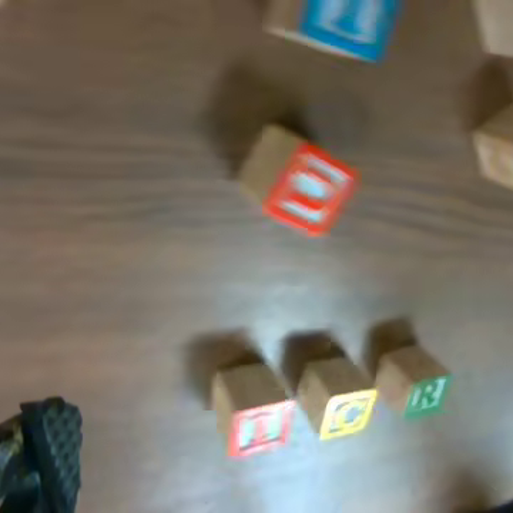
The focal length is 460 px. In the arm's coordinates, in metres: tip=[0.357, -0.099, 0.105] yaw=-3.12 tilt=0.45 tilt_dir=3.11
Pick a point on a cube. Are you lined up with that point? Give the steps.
Cube: at (299, 184)
Spot straight below the gripper: (180, 219)
Offset right in the image ~ 0.039 m
Offset up in the image ~ 0.018 m
Image right, in the arm's axes = (cos(yaw), sin(yaw)) = (cos(-3.12), sin(-3.12)) = (-1.000, -0.022)
Image up, in the arm's axes = (-sin(yaw), cos(yaw)) = (0.022, -1.000)
Move = offset right * image right + offset up * image up = 0.039 * (-1.000, -0.022) + 0.018 * (0.022, -1.000) = (-0.039, -0.019) m
Goal = tip + move = (0.357, -0.099) + (-0.039, -0.019) = (0.318, -0.118) m
Length of the move = sqrt((-0.039)**2 + (-0.019)**2) = 0.043 m
Lined up (within 0.02 m)? 0.043 >= 0.02, so no
